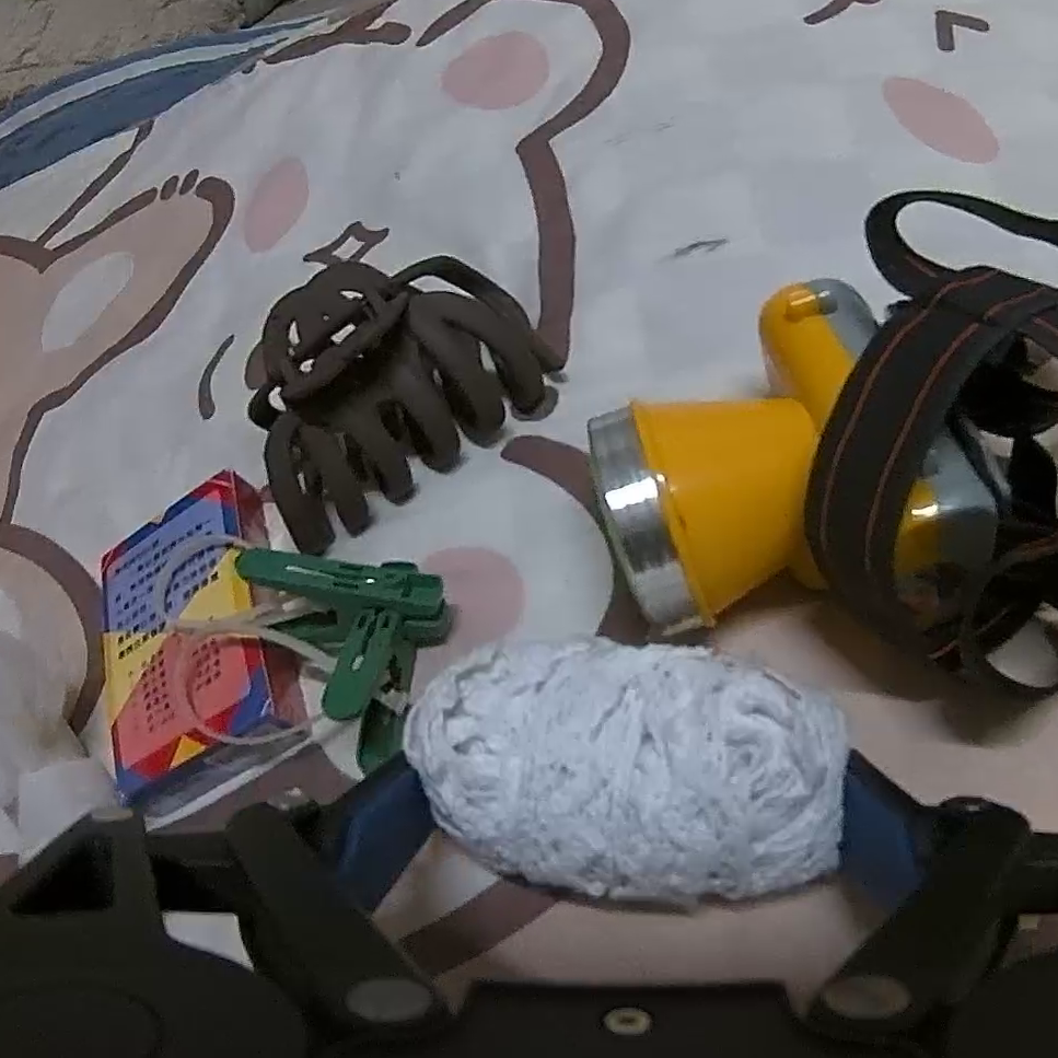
The breadth of the white yarn ball is about 3.9 cm.
The estimated length of the white yarn ball is 6.7 cm.
The direct distance between the yellow headlamp near (x=727, y=492) and the white yarn ball near (x=628, y=768) works out to 5.8 cm.
